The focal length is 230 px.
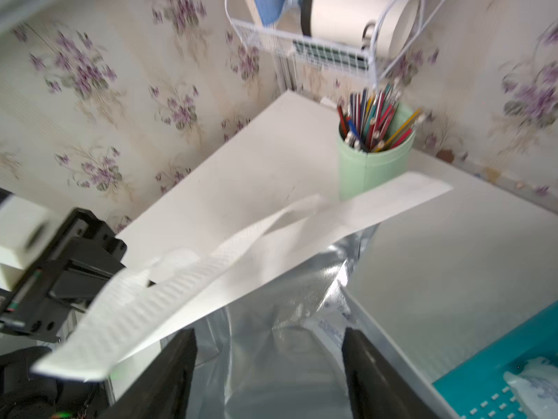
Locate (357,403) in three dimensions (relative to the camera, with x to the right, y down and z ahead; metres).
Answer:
(0.027, 0.062, 0.082)

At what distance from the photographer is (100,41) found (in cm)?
41.4

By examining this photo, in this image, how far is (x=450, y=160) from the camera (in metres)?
0.487

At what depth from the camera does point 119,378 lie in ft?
1.319

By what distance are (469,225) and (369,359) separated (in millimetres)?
425

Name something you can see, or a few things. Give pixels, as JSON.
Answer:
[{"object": "spare pack", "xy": [544, 388]}]

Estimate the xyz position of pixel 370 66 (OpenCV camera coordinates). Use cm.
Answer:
(11.0, -16.1, 29.0)

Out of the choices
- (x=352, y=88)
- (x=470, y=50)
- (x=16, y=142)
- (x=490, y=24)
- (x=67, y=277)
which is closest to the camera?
(x=67, y=277)

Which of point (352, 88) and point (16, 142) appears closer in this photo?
point (16, 142)

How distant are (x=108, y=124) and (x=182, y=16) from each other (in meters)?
0.263

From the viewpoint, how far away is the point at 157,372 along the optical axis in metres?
0.071

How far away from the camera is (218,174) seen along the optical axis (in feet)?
1.940

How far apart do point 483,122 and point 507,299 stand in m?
0.269

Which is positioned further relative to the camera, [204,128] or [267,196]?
[204,128]

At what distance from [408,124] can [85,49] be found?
56.0cm

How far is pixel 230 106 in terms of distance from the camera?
0.650m

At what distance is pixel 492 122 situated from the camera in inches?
16.23

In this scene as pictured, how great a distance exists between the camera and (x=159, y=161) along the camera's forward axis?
602 mm
